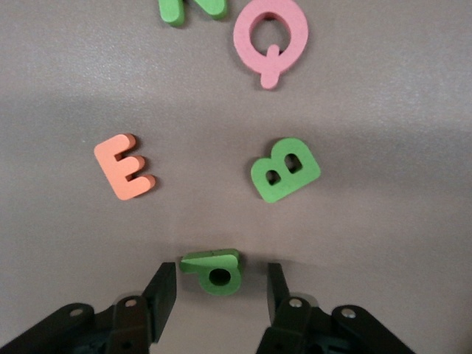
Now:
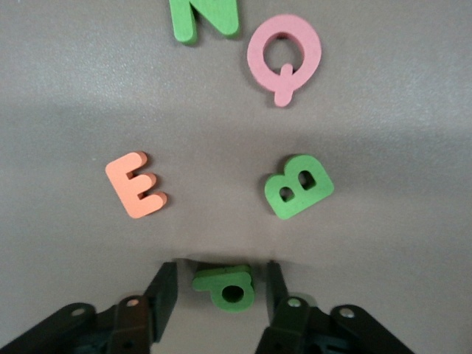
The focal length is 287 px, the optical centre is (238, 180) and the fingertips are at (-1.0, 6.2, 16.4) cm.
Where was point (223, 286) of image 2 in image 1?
[210, 269]
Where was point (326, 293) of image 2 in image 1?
[322, 287]
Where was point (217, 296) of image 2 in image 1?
[204, 279]
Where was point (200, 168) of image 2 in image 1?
[188, 151]
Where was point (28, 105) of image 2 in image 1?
[19, 86]
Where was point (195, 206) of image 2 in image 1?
[183, 189]
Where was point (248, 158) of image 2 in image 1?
[235, 141]
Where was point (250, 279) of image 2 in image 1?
[237, 262]
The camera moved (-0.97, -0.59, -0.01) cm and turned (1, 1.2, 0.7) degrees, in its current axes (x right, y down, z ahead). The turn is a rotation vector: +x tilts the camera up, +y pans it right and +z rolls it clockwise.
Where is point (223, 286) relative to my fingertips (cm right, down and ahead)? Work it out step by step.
Match in image 1: (210, 269)
Lens distortion: small
With the camera's turn undone = (210, 269) rotated by (-1, -1.2, -0.7) degrees = (205, 275)
Shift in x = 205 - 223 = -18 px
Pixels from centre = 205 - 238 = -33 px
Depth = (focal length * move right - pixels from centre * move ahead) / shift = (287 * (-0.97) - (-33) * (-0.01)) / (-18) = (-278.39 - 0.33) / (-18) = -278.72 / (-18) = 15.5 cm
Right of the camera = (x - centre x) * depth / focal length = (223 - 238) * 15.5 / 287 = -0.8 cm
Down from the camera = (y - centre y) * depth / focal length = (286 - 180) * 15.5 / 287 = 5.7 cm
Offset = (right, down, depth) - fingertips = (-0.8, 5.7, 15.5) - (-1.0, 6.2, 16.4) = (0.2, -0.5, -0.9) cm
Between the fingers? yes
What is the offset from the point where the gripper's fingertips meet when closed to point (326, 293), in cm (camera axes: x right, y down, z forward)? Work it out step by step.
Match in image 1: (322, 287)
Lens distortion: small
With the camera's turn undone = (322, 287) rotated by (-1, -1.2, -0.7) degrees = (317, 291)
Shift in x = 317 - 326 = -9 px, too small to triangulate
Depth ~ 15.9 cm
Right of the camera = (x - centre x) * depth / focal length = (326 - 238) * 15.9 / 287 = 4.9 cm
Down from the camera = (y - centre y) * depth / focal length = (293 - 180) * 15.9 / 287 = 6.3 cm
Offset = (right, down, depth) - fingertips = (4.9, 6.3, 15.9) - (-1.0, 6.2, 16.4) = (5.9, 0.1, -0.5) cm
Between the fingers? no
